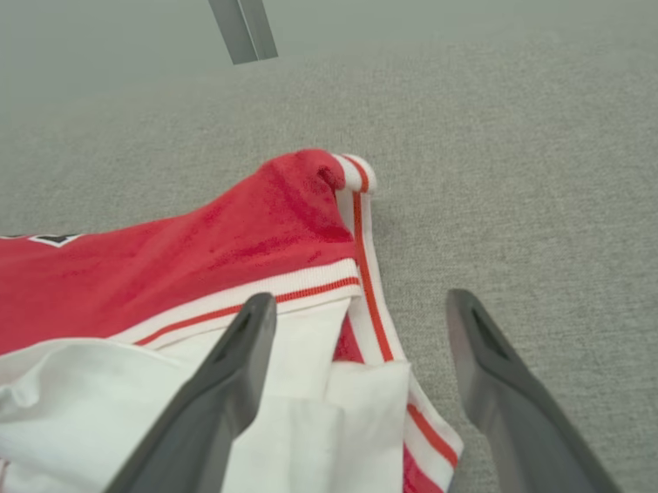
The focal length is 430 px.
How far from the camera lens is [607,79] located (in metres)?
0.25

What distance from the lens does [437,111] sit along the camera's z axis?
25.2cm

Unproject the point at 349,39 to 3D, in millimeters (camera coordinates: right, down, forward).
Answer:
(31, -299, 638)

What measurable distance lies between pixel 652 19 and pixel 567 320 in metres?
0.28

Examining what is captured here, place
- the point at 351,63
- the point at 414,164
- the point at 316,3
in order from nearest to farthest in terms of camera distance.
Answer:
the point at 414,164, the point at 351,63, the point at 316,3

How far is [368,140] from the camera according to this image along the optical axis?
0.799ft

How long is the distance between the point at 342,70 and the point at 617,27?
19.4 centimetres

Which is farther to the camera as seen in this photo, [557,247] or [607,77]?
[607,77]

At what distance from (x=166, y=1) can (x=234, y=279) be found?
61.6cm

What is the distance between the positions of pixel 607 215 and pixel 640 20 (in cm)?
21.9

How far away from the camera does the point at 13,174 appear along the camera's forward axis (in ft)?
1.00

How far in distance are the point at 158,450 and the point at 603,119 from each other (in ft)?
0.82

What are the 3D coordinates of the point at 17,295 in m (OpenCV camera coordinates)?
(-0.136, 0.022, 0.190)

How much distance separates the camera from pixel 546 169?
0.20 meters

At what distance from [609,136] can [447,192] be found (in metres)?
0.09

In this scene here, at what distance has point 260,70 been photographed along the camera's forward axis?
0.35 metres

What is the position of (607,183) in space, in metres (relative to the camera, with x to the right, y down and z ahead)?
(0.124, -0.028, 0.189)

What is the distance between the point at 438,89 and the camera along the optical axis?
0.27 meters

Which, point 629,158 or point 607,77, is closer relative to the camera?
point 629,158

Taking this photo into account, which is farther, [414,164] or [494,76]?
[494,76]

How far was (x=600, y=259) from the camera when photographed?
6.40 inches

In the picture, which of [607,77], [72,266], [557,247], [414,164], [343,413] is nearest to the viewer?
[343,413]

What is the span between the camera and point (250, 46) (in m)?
0.67
